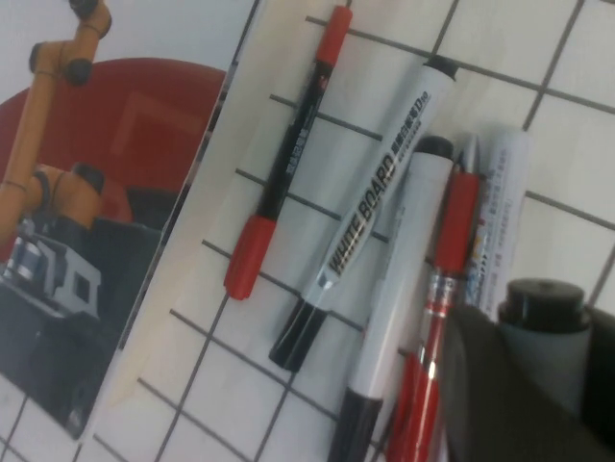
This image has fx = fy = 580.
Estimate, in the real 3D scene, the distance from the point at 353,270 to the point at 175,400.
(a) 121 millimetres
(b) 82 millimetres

a

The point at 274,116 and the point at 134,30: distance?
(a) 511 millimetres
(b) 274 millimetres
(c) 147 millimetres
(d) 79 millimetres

d

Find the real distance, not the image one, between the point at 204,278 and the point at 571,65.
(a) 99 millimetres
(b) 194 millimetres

b

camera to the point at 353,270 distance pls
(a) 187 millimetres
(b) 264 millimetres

b

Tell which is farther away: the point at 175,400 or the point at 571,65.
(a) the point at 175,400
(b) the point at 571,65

a

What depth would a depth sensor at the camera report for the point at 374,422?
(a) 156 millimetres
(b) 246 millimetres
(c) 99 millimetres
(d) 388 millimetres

b

